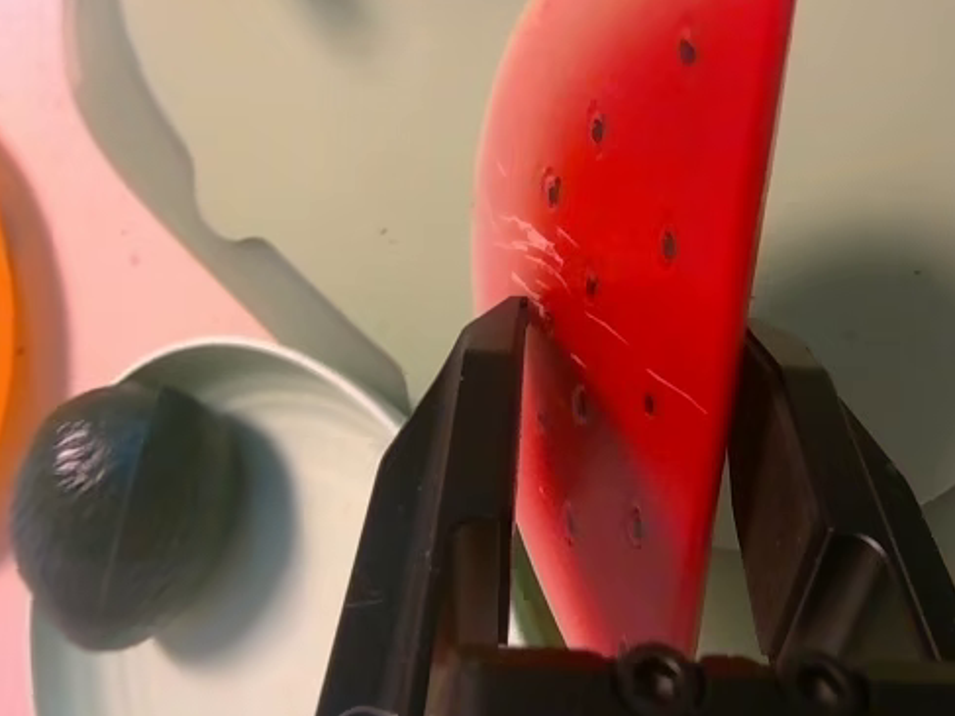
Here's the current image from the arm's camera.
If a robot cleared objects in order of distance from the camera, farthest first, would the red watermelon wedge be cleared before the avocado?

no

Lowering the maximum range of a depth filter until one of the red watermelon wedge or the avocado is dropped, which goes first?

the avocado

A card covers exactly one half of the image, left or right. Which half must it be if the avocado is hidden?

left

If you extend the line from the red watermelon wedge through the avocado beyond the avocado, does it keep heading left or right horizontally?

left

